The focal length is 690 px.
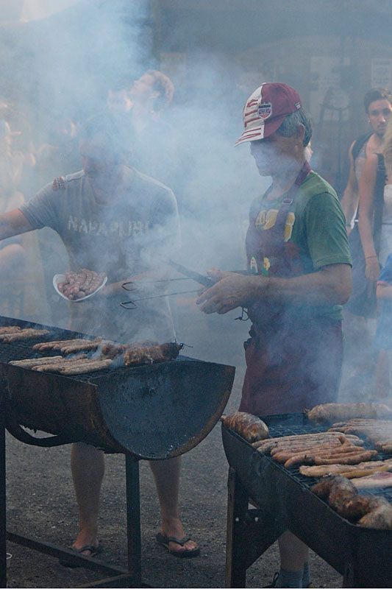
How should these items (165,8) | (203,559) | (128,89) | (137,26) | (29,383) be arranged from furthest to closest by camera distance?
(165,8) > (137,26) > (128,89) > (203,559) > (29,383)

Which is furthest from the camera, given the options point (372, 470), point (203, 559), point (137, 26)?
point (137, 26)

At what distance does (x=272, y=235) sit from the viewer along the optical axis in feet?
10.5

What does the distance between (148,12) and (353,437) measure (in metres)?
7.83

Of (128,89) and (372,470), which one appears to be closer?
(372,470)

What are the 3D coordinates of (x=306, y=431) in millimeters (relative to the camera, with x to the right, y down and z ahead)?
(432, 537, 2684)

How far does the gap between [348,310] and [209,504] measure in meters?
2.27

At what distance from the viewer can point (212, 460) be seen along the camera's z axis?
5250 mm

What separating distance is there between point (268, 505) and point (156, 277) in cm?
189

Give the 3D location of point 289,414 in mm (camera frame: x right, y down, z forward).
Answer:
(384, 491, 2816)

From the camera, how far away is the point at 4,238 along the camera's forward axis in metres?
4.34

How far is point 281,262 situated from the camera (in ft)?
10.5

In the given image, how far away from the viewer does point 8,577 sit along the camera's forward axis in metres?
3.62

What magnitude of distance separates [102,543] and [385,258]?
352cm

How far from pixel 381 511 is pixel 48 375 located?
5.12 ft

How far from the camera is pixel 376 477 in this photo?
7.09 ft

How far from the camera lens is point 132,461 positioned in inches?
130

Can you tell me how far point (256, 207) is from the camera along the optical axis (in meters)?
3.42

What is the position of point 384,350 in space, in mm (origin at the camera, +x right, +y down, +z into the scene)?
(1553, 464, 5656)

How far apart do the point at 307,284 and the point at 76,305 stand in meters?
1.66

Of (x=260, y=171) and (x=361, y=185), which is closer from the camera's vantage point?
(x=260, y=171)

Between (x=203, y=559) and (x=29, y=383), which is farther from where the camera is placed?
(x=203, y=559)

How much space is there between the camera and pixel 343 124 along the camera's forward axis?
10203 millimetres
